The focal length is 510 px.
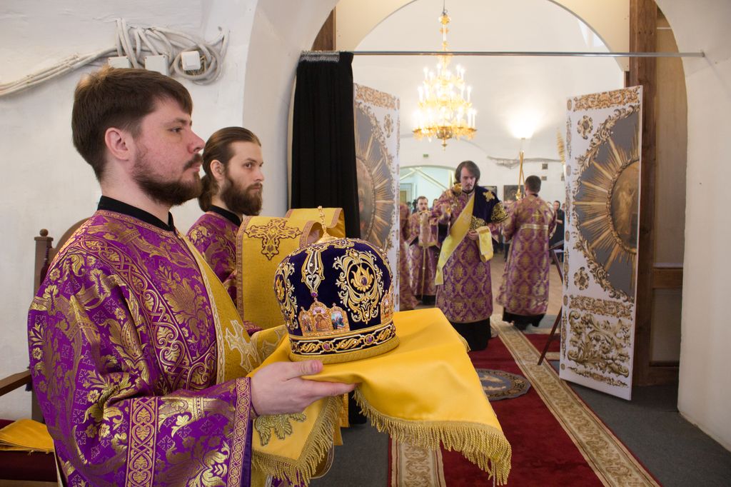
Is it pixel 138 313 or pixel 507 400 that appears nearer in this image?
pixel 138 313

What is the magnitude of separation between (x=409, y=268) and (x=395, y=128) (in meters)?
3.71

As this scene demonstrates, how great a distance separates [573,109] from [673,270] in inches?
60.0

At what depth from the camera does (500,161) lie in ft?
47.7

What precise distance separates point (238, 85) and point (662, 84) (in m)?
3.54

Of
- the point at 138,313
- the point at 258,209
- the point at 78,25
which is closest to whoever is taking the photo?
the point at 138,313

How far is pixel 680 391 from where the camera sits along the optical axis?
144 inches

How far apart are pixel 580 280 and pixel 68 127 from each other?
3654mm

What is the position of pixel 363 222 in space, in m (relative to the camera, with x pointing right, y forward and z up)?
(-0.02, 3.75, 0.15)

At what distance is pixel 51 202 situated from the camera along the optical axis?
2.58 m

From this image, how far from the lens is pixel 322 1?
3307mm

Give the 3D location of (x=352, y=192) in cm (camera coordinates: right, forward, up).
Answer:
(-8, 330, 33)

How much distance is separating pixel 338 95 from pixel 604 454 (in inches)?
107

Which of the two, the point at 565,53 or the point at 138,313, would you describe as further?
the point at 565,53

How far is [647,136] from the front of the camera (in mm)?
4082

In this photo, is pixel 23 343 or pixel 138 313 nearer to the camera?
pixel 138 313

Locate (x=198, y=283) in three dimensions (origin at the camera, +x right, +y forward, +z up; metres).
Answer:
(-0.39, 1.21, -0.09)

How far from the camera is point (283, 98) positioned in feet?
10.6

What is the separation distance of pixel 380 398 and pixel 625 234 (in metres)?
3.45

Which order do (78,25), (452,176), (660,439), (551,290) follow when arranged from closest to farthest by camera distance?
(78,25) < (660,439) < (551,290) < (452,176)

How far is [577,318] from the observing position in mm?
4152

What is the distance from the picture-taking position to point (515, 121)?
42.8 ft

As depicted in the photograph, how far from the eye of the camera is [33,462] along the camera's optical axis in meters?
1.74
